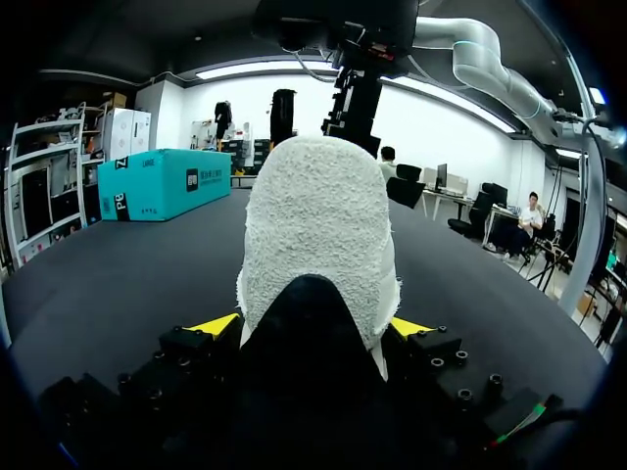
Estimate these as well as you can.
How far away from the viewer does pixel (429,106) sit, in metres? No need to be exact. 2.6
Tell me how far into the scene pixel (477,176) sits, measured from the camera. (in metres) No need to be exact. 2.9
How far is pixel (231,263) from me, looking through this camera, in metres? No need to be exact. 0.2
Quick one: depth of pixel (421,122), in metres? No need to be exact. 2.7
Compared with pixel (457,310), is pixel (264,402) farther from the camera? True or false? false
I want to know how far pixel (421,122) is from pixel (264,402). (in metres) No need to be exact. 3.8
the depth at pixel (251,169), in metres? No need to be exact. 2.7
